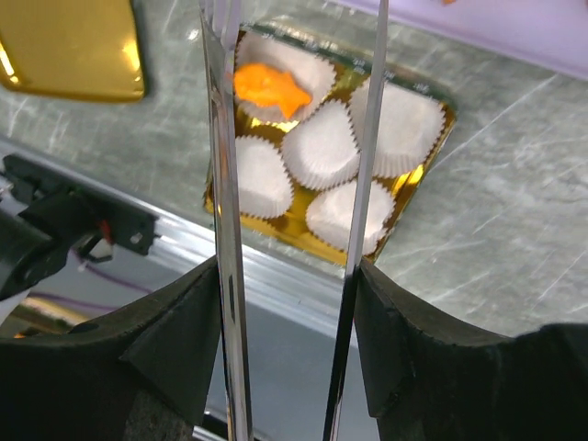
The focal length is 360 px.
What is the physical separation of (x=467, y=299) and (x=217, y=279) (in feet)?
1.12

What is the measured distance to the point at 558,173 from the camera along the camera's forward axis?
0.972 feet

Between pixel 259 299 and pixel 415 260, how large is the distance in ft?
0.68

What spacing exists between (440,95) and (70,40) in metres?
0.34

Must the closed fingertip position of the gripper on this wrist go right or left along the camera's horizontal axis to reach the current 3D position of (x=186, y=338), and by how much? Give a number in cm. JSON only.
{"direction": "left", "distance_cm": 2.6}

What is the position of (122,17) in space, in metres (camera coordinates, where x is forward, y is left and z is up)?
(0.308, 0.154, 0.173)

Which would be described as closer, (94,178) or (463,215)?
(463,215)

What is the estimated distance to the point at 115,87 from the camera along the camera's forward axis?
351 mm

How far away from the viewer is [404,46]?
0.27 metres

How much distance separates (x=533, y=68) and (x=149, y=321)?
0.30 metres

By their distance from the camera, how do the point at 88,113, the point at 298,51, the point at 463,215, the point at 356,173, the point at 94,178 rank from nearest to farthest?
the point at 298,51
the point at 356,173
the point at 463,215
the point at 88,113
the point at 94,178

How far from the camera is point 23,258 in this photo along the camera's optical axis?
0.34 metres

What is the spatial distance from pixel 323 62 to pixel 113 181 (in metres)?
0.30

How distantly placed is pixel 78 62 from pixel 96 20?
0.05 metres

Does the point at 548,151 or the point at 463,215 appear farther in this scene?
the point at 463,215

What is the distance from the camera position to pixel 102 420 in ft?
0.21

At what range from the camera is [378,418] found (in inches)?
3.81

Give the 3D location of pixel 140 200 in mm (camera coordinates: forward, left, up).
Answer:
(433, 193, 22)

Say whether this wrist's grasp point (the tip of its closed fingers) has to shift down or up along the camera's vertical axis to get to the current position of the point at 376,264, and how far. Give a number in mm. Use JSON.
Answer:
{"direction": "down", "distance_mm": 31}

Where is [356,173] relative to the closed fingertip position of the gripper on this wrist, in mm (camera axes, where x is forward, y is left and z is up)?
(158, -52, 57)

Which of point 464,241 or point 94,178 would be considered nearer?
point 464,241

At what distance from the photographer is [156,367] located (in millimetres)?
79

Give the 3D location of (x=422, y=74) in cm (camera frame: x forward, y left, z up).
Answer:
(28.2, -9.5, 11.3)

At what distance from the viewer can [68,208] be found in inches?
16.34

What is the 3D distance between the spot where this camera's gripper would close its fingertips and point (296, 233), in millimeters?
215

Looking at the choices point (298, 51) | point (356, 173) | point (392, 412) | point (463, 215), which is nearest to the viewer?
point (392, 412)

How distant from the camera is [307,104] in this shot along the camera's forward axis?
292 mm
